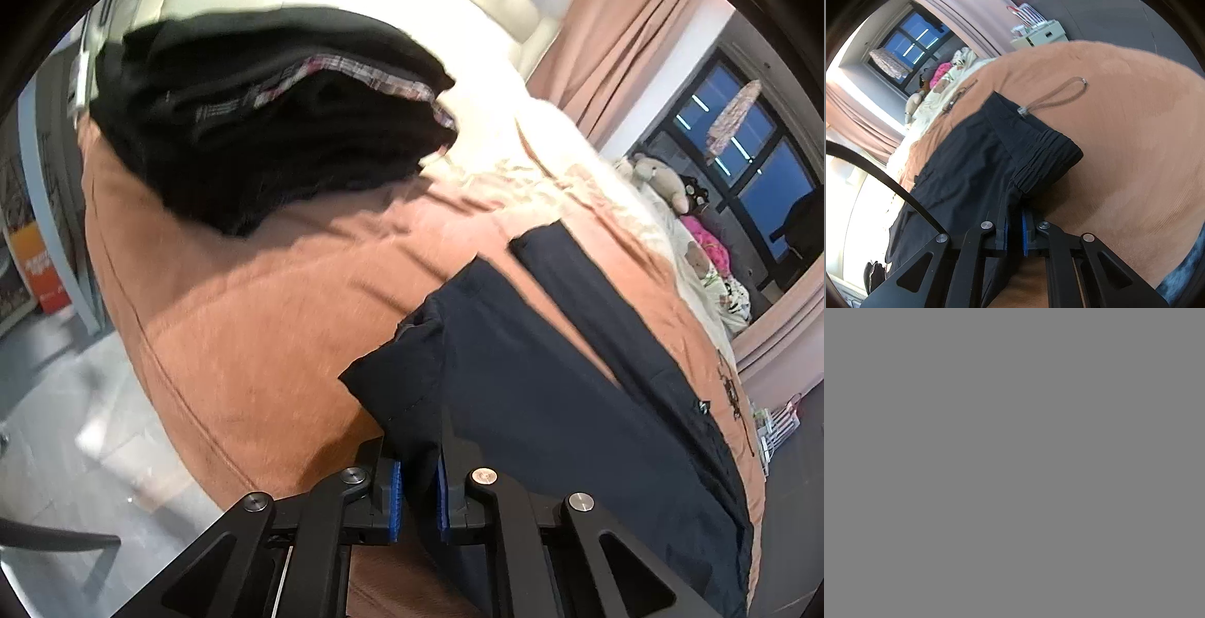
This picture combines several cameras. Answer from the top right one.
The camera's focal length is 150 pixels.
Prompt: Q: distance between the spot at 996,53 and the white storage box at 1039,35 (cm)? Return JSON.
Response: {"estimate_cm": 48.1}

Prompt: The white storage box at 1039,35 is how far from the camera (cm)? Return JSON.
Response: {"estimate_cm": 90.5}

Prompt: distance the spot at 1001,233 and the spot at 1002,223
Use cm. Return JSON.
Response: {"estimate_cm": 0.9}

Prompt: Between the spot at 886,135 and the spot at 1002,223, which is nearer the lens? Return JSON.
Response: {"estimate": "spot at 1002,223"}

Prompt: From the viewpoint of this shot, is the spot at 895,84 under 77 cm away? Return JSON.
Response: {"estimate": false}

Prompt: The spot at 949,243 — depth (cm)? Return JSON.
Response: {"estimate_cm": 6.1}

